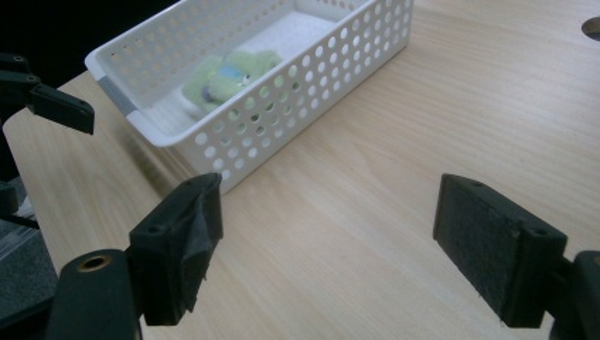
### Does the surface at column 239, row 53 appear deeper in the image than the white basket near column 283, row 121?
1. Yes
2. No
1

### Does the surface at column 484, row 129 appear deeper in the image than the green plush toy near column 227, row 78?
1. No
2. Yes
1

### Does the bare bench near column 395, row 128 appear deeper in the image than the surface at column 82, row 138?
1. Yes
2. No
2

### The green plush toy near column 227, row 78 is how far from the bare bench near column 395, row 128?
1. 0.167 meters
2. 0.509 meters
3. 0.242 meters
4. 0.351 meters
1

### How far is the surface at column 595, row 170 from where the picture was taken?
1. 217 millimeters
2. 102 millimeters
1

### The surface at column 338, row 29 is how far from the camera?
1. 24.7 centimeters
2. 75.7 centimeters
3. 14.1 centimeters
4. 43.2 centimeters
1

